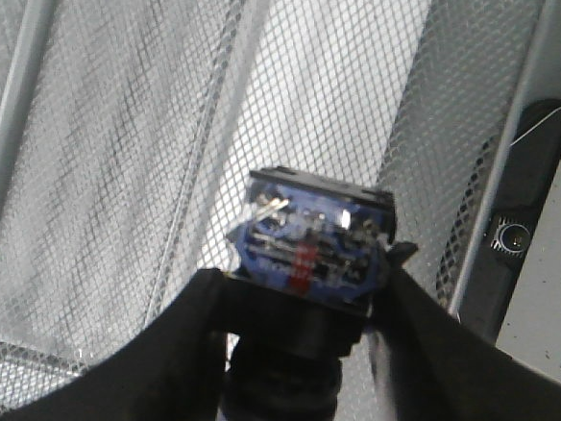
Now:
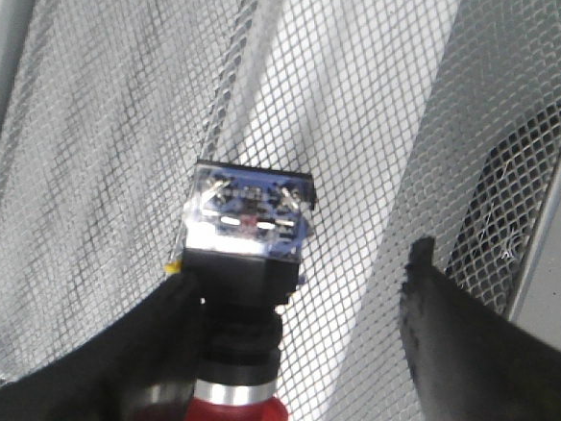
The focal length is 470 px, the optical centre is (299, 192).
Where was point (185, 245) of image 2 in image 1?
moved
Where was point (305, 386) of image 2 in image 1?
hidden
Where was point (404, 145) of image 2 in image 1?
[378, 130]
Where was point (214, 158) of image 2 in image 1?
[205, 151]
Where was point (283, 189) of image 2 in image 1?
moved
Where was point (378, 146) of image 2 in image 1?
[354, 132]
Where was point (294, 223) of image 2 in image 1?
moved
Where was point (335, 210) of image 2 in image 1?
hidden
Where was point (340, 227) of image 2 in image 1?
hidden
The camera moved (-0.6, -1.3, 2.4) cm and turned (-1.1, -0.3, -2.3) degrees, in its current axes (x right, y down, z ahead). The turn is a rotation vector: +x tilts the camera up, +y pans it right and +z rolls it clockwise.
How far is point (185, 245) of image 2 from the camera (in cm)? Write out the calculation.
Match in image 1: it moved, so can't triangulate
Estimated depth ≈ 12.9 cm
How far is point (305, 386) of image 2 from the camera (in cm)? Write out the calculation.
Match in image 1: hidden, so can't triangulate
Estimated depth ≈ 26.6 cm
